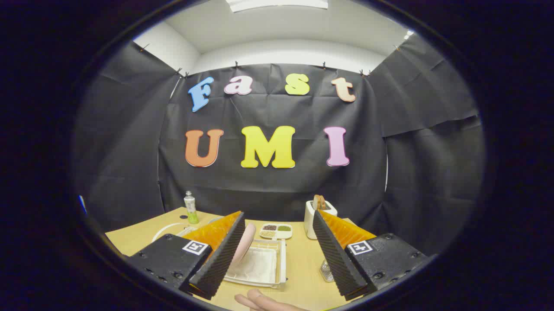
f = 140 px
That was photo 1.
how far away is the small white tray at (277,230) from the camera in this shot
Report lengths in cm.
59.9 cm.
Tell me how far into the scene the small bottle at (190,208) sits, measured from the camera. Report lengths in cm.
56.6 cm.
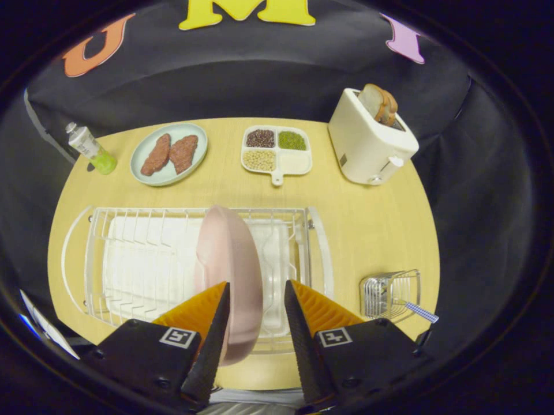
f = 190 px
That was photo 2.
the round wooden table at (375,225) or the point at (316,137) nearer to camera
The round wooden table at (375,225).
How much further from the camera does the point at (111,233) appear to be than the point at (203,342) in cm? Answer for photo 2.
23.0 cm.
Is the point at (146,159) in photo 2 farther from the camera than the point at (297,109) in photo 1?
No.
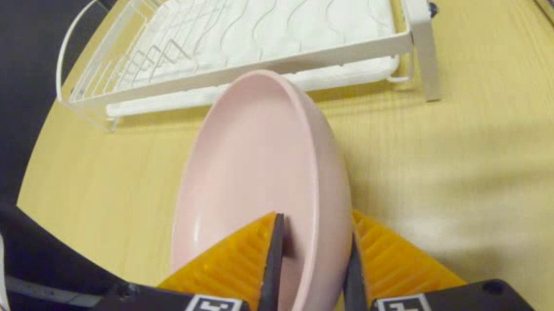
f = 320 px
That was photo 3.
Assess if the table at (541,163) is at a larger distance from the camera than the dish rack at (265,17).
No.
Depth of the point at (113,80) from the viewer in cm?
42.8 cm.
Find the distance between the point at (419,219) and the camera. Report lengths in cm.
18.3 cm.
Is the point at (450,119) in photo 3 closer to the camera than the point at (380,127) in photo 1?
Yes.
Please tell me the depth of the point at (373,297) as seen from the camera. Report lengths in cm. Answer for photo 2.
26.8 cm.
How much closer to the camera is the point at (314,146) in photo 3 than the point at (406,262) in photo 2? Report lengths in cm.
23.4 cm.
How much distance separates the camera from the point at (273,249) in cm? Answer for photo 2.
33.0 cm.
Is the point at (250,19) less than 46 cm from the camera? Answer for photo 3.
Yes.
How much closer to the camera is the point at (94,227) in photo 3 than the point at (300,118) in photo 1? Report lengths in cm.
55.5 cm.
